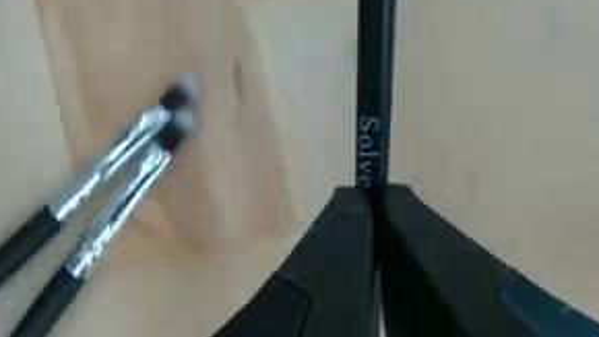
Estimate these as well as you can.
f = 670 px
The black brush handle at (374, 52) is how far from the camera? Roughly is fine. Say it as you would aloud.
ten centimetres

Which is farther away in this picture, the surface at (298, 333) or the surface at (414, 203)?
the surface at (414, 203)

Checking: how far is the black brush handle at (374, 52) from the surface at (149, 60)? Roughly is fine. Say it as you would aloud.
five centimetres

I want to know how far the surface at (550, 271) is from the camera. Roughly is fine. Say it as you would aloud.
thirteen centimetres

Can you tell how far the surface at (595, 19) is from the camera? Roughly is fine. Say it as you would aloud.
thirteen centimetres

How far does the surface at (149, 60) lie from the point of view of this shot? Roughly is fine. Say it as you would aloud.
thirteen centimetres

